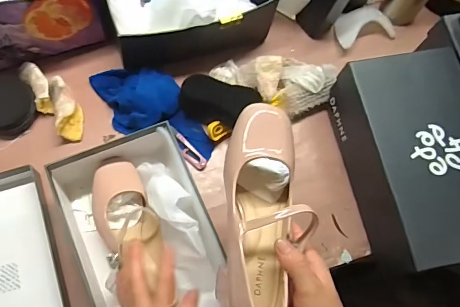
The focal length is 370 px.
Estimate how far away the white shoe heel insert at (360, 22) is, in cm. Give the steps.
Endpoints: (334, 35), (390, 20)
Physical size ≈ 10.0 cm
Size in pixels = √((390 - 334)² + (35 - 20)²) = 58 px
Depth = focal length × physical size / size in pixels = 370 × 10.0 / 58 = 63.8 cm
